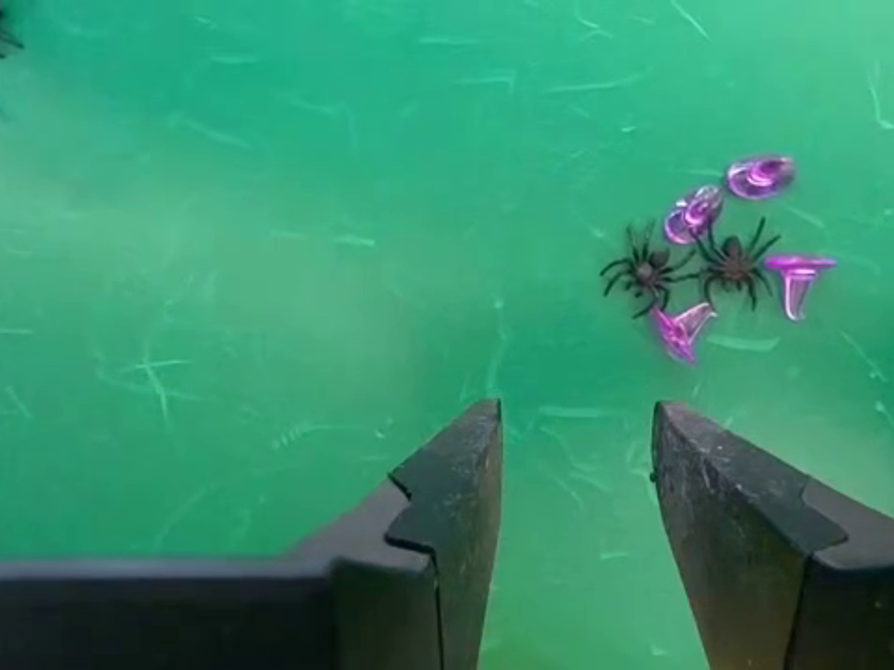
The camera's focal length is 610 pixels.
Should you shift left or right to be lined up with the purple trinket at pixel x=801, y=268?
Right
tool tip to the small black plastic spider at pixel x=647, y=270, in tool frame
Right by 2.9 cm; up by 0.0 cm; forward by 11.3 cm
Measured only along the gripper's pointing direction, how far away from the fingertips is the purple trinket at pixel x=801, y=268?
11.1 cm
How far in front of the tool tip does the small translucent purple witch hat at pixel x=758, y=175 sit along the tool axis, ignoring sideways offset?
12.3 cm
Which way and how far, horizontally and vertically, to line the fingers up with the small translucent purple witch hat at pixel x=758, y=175?
Right by 6.8 cm; up by 3.2 cm
From the hand camera, give the purple trinket at pixel x=801, y=268's vertical offset from the gripper centerline.
Up by 0.2 cm
